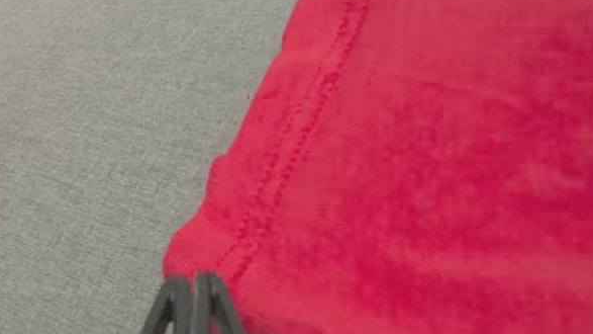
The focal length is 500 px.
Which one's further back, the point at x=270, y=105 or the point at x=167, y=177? the point at x=167, y=177
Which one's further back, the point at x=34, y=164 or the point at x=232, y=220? the point at x=34, y=164
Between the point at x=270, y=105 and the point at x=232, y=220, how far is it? 32mm
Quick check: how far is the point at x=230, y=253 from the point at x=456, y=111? 58mm
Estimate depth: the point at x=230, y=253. 112mm
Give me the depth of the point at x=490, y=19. 124mm
